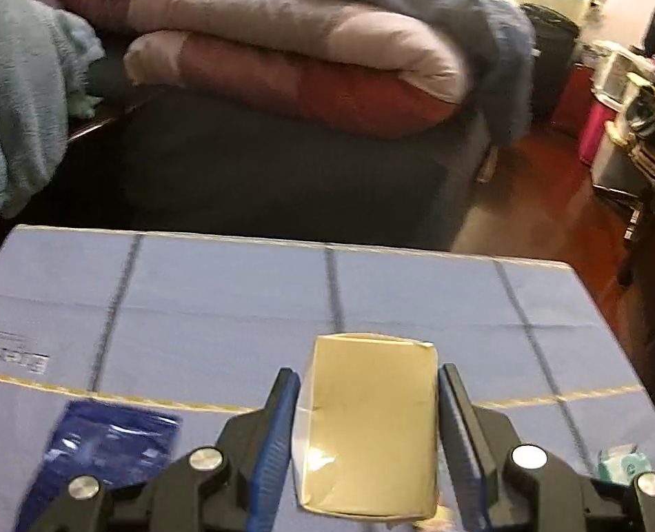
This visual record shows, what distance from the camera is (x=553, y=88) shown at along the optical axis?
7.315 feet

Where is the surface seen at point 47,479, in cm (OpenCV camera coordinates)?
(-14.6, 10.6, 16.1)

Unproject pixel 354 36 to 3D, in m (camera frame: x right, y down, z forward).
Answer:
(0.027, -0.276, 0.458)

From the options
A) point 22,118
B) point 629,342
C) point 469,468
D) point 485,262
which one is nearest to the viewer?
point 469,468

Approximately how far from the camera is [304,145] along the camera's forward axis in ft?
1.846

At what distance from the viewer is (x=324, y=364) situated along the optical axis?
11.0 centimetres

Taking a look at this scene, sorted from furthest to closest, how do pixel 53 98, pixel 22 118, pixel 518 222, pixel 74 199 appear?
pixel 518 222 > pixel 74 199 > pixel 53 98 > pixel 22 118

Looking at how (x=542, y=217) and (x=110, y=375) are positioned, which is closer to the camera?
(x=110, y=375)

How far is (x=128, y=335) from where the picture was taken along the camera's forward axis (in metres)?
0.267

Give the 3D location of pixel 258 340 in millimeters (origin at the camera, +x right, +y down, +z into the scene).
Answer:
(-47, 51, 284)

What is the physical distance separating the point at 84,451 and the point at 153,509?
16.6cm

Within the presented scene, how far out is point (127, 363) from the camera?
0.823ft

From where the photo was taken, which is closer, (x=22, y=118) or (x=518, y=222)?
(x=22, y=118)

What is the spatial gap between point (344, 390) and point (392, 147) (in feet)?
1.528

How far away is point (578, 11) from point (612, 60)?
700 mm

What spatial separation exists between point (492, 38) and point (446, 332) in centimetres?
35.1

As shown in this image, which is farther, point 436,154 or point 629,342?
point 629,342

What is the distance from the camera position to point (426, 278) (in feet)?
1.172

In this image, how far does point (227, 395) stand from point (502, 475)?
206 millimetres

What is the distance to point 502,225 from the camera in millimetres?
1422

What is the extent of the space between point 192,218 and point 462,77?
492mm

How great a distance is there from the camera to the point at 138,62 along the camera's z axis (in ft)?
1.960

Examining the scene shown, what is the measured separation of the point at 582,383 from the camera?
0.956ft
